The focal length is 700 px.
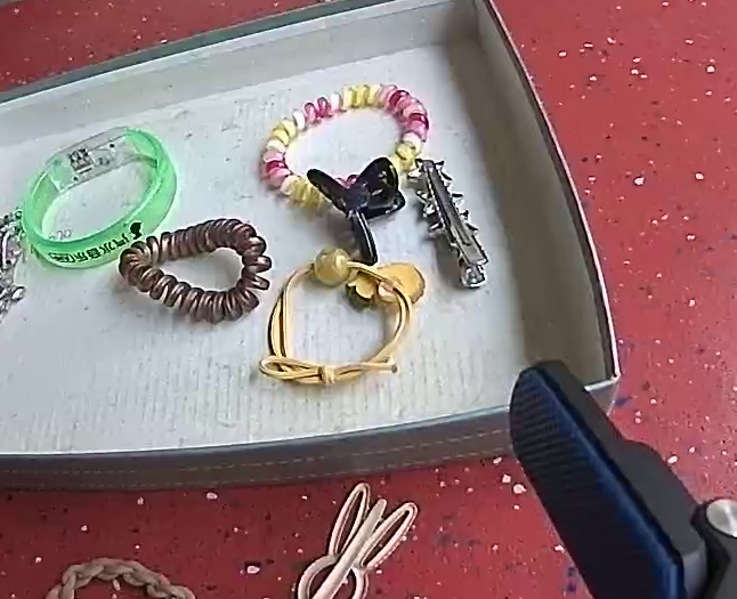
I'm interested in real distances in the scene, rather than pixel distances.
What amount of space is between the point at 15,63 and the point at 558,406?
452mm

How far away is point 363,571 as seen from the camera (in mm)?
197

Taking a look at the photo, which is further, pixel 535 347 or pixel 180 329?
pixel 180 329

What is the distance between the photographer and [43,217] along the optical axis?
0.30 m

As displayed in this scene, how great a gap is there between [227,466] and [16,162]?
0.24 meters

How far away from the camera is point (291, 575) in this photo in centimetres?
20.1

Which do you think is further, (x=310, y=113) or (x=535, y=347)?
(x=310, y=113)

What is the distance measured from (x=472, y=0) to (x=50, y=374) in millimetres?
248

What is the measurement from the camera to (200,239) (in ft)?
0.86

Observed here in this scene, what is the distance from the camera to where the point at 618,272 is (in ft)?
0.78

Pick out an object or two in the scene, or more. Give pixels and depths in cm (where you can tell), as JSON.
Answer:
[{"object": "beaded bracelet", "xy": [345, 131]}, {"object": "green bangle", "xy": [107, 218]}, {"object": "pale rabbit-shaped clip", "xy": [345, 566], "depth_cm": 19.7}, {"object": "coiled tie", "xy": [195, 266]}, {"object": "yellow cord bracelet", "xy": [330, 320]}]

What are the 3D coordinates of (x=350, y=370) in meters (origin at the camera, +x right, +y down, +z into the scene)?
(-0.005, 0.023, 0.225)

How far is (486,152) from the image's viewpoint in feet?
0.92

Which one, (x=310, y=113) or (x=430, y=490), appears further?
(x=310, y=113)

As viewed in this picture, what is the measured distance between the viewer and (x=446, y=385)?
8.85 inches

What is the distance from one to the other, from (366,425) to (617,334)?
8.7 cm

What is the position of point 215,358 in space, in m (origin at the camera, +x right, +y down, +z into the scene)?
(-0.054, 0.022, 0.246)

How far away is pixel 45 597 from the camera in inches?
8.04
